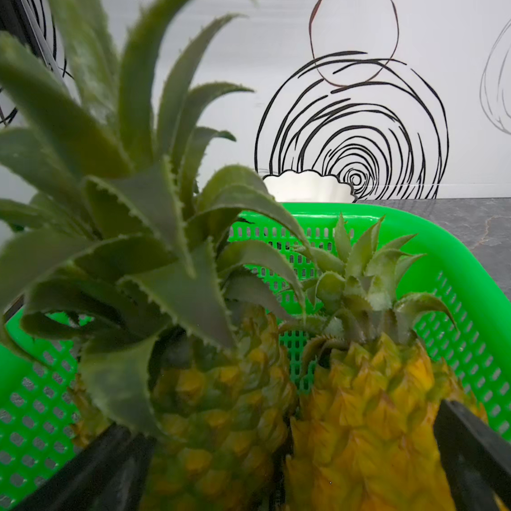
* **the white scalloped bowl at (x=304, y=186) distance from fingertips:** 378 millimeters
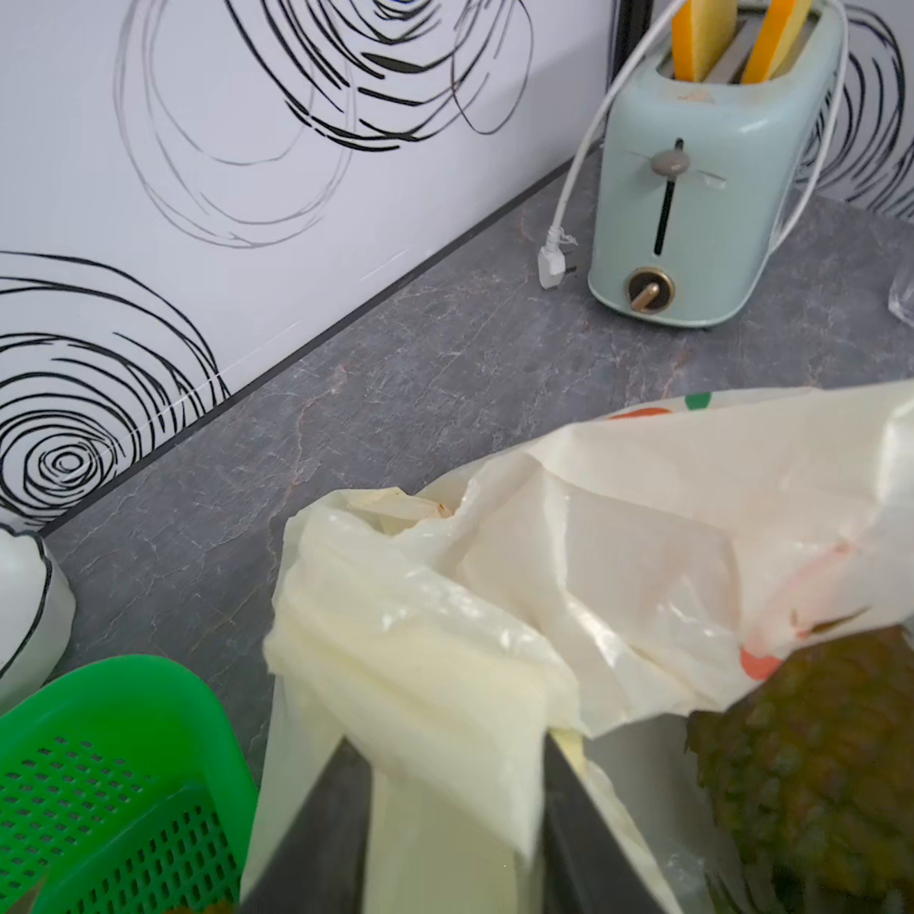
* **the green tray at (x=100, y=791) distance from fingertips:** 277 millimeters
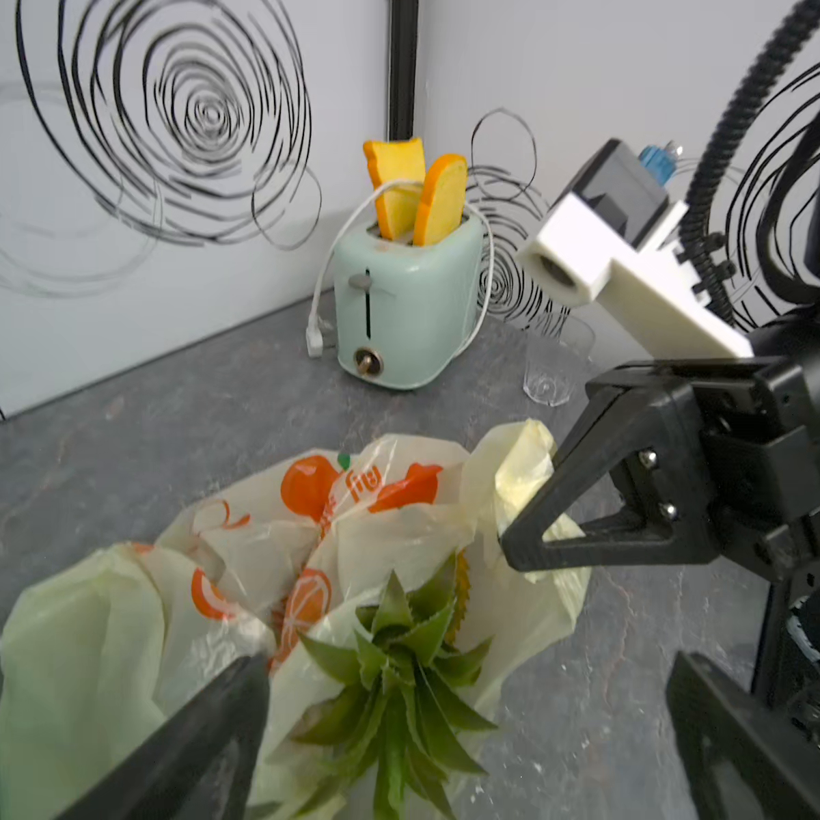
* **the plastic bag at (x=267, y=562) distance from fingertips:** 226 millimeters
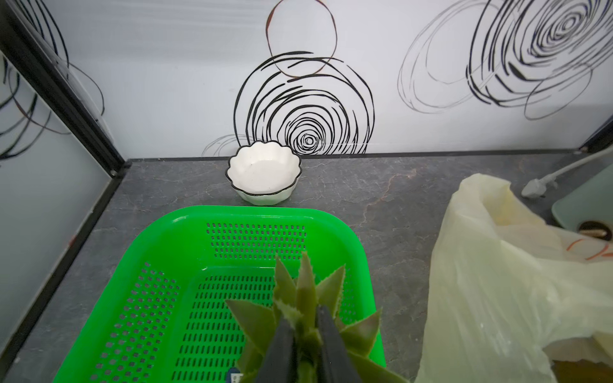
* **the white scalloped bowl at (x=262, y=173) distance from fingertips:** 364 millimeters
